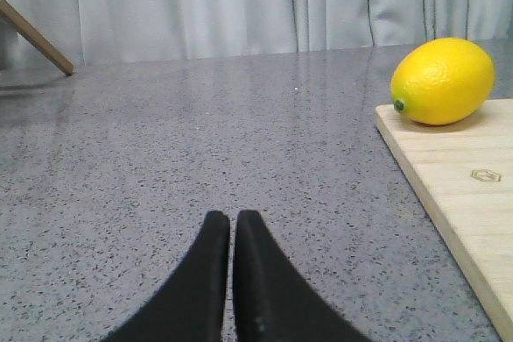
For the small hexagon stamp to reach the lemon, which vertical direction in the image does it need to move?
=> Up.
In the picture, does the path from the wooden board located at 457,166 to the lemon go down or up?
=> Up.
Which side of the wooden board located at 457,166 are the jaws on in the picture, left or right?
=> Left.
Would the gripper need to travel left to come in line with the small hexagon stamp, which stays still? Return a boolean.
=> False
